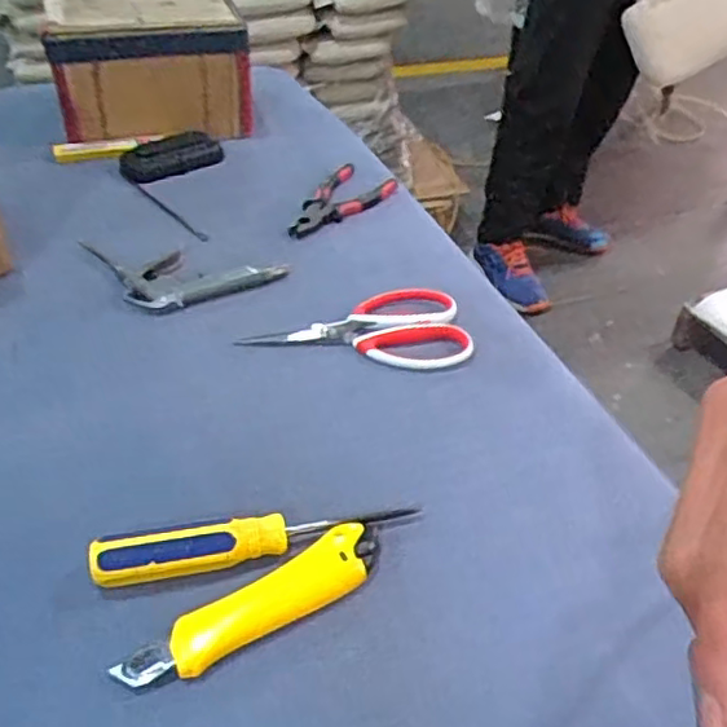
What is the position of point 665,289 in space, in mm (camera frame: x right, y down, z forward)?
(839, -207, 2144)

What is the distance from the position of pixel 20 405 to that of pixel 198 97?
0.490 metres

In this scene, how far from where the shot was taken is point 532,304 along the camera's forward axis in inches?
77.56

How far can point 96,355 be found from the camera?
62.2 cm

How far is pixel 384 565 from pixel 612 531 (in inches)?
6.22

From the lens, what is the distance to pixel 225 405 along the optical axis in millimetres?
580

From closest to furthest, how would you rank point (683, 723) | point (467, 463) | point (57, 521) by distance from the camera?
point (683, 723) < point (57, 521) < point (467, 463)

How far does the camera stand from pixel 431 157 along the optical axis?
2.379m

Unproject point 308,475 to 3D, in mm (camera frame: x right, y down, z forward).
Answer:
(-38, 77, 528)

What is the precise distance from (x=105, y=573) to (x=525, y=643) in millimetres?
243

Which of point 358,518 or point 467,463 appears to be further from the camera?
point 467,463

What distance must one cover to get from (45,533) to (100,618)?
0.079 metres

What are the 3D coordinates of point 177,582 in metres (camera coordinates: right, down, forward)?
(-0.110, 0.130, 0.457)

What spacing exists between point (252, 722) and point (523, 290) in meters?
1.724

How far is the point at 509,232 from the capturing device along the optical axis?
2.078 metres

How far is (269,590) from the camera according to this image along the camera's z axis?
0.443 m

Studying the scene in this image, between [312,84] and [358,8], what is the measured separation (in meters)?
0.211

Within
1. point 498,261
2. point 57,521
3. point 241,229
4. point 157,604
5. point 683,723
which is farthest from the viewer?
point 498,261

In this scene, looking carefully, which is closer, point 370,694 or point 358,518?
point 370,694

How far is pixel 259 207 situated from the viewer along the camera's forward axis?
2.569 ft

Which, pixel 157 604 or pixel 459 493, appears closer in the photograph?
pixel 157 604

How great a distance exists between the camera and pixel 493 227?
6.743 ft

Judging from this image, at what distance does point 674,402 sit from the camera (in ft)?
5.539
